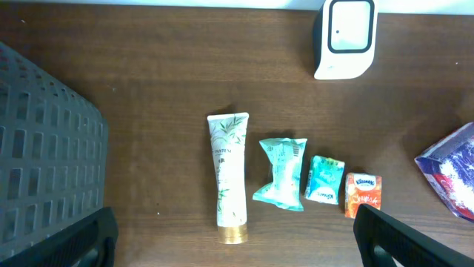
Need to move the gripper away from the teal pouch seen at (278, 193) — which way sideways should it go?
Left
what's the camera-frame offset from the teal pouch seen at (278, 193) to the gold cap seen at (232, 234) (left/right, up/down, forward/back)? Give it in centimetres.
7.3 cm left / 6.4 cm down / 0.6 cm back
